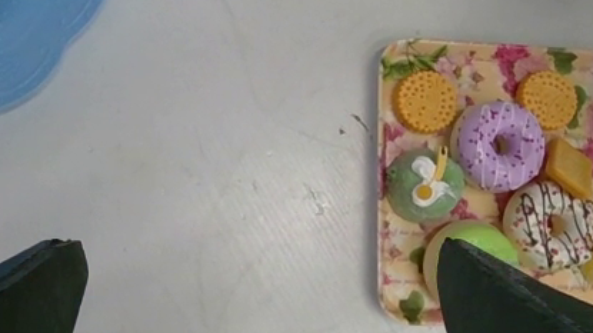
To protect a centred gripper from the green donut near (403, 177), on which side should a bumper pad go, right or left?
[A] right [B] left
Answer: [A] right
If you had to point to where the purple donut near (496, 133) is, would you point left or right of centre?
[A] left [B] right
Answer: [B] right
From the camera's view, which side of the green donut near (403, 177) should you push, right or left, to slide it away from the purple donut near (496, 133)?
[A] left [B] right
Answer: [B] right
